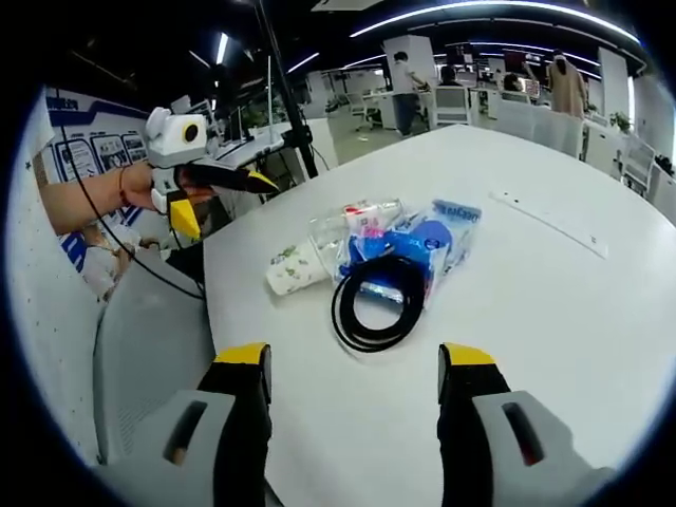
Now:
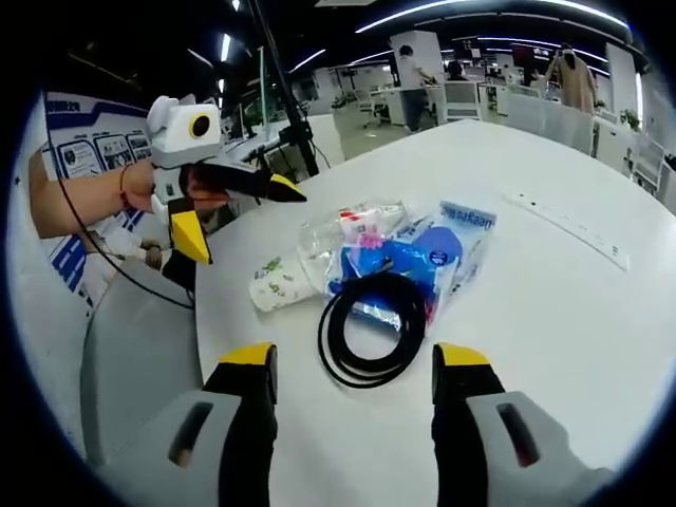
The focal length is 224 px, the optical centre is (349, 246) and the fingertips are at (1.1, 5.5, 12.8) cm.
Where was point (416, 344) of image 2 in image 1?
[416, 314]
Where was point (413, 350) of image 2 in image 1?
[414, 319]
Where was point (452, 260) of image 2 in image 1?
[443, 245]
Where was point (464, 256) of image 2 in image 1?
[454, 244]
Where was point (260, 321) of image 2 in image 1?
[274, 304]
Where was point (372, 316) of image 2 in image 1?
[377, 293]
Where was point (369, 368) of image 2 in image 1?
[376, 336]
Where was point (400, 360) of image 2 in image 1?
[403, 328]
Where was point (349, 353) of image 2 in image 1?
[358, 325]
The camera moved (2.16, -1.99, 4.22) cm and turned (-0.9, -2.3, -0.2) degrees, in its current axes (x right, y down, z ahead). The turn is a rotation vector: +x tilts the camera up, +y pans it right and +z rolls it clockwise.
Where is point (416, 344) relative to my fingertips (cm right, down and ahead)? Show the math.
In image 1: (416, 314)
Lens distortion: too large to triangulate
Depth ~ 18.2 cm
Right of the camera ~ 6.1 cm
Down from the camera ~ 8.8 cm
From the fingertips = (right, down, depth) - fingertips = (6.1, 8.8, 18.2) - (1.1, 5.5, 12.8) = (5.0, 3.3, 5.4) cm
Is that point where the fingertips would close? no
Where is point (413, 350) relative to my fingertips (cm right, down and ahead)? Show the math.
In image 1: (414, 319)
Lens distortion: too large to triangulate
Depth ~ 18.1 cm
Right of the camera ~ 5.8 cm
Down from the camera ~ 9.4 cm
From the fingertips = (right, down, depth) - fingertips = (5.8, 9.4, 18.1) - (1.1, 5.5, 12.8) = (4.7, 3.9, 5.3) cm
Is that point where the fingertips would close? no
